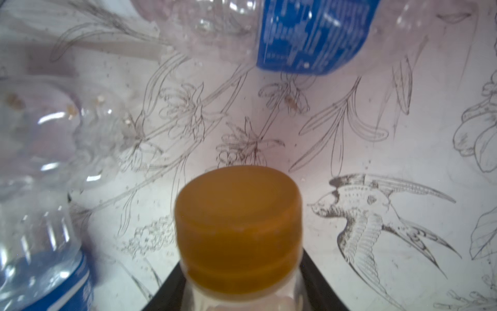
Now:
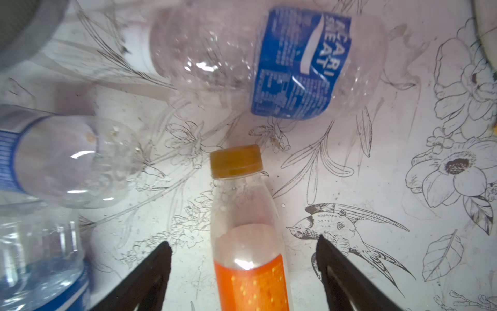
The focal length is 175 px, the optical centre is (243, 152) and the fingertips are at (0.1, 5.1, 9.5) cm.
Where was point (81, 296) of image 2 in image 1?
[81, 290]
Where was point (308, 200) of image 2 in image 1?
[332, 171]
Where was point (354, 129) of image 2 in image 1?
[389, 80]
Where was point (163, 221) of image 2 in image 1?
[165, 205]
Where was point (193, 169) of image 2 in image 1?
[195, 142]
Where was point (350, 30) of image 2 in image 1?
out of view
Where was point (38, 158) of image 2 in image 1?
[6, 133]
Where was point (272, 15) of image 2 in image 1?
out of view
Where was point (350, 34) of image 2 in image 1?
out of view
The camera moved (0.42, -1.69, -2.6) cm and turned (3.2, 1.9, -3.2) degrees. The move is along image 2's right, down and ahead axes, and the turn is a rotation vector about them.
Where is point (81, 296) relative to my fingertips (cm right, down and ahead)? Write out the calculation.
Same point in image 1: (81, 290)
Lens distortion: small
Corrected for the turn = (81, 290) rotated by (-3.2, -1.9, 3.2) degrees = (53, 301)
Parallax in x = 53 - 81 = -28 px
Pixels from centre = 53 - 243 = -190 px
Depth = (focal length × move right - pixels from centre × move ahead) / parallax = (175 × 0.42 - (-190) × (-2.6)) / (-28) = (73.5 - 494) / (-28) = -420.5 / (-28) = 15.0 cm
Right of the camera ≈ -13.9 cm
Down from the camera ≈ 11.6 cm
From the fingertips = (right, down, depth) - fingertips = (-13.9, 11.6, 15.0) - (0.1, 5.1, 9.5) = (-14.0, 6.5, 5.5) cm
Would the fingertips close on that exact spot? no
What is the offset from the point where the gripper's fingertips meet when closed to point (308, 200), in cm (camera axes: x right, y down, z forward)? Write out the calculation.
Same point in image 1: (332, 171)
Lens distortion: small
Corrected for the turn = (332, 171) rotated by (-3.2, -1.9, 3.2) degrees = (324, 185)
Parallax in x = 324 - 308 = 16 px
Pixels from centre = 324 - 243 = 81 px
Depth = (focal length × move right - pixels from centre × move ahead) / parallax = (175 × 0.42 - 81 × (-2.6)) / 16 = (73.5 - (-210.6)) / 16 = 284.1 / 16 = 17.8 cm
Right of the camera ≈ 6.6 cm
Down from the camera ≈ 4.5 cm
From the fingertips = (right, down, depth) - fingertips = (6.6, 4.5, 17.8) - (0.1, 5.1, 9.5) = (6.5, -0.6, 8.3) cm
Would the fingertips close on that exact spot? no
